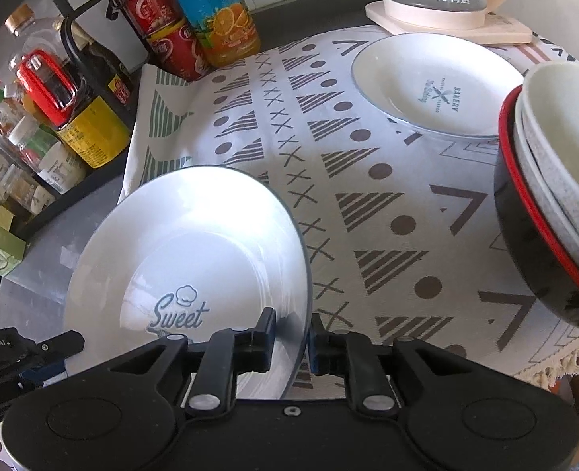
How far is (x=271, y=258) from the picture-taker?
6.56 inches

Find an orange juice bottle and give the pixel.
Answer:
[220, 18]

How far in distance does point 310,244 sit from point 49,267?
344 mm

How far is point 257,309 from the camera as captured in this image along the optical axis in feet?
0.542

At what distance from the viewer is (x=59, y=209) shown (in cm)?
32.6

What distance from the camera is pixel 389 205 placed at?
197 mm

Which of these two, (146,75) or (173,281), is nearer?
(173,281)

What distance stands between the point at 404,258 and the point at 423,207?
4.0 centimetres

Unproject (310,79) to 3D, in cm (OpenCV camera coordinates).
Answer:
(2.2, -16.9, 28.9)

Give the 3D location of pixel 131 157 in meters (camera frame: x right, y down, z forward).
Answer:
(-0.159, -0.079, 0.262)

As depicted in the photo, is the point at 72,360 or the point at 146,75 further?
the point at 146,75

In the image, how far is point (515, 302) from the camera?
14.3cm

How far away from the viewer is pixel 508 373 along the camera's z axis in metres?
0.128

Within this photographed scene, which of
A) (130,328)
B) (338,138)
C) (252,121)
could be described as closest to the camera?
(130,328)

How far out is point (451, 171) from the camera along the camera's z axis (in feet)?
0.640

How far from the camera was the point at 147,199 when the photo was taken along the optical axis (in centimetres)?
19.2

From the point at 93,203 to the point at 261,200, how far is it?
0.274 metres

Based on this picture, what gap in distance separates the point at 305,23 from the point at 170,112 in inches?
9.16

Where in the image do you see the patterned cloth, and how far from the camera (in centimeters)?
(363,205), 20.2 centimeters
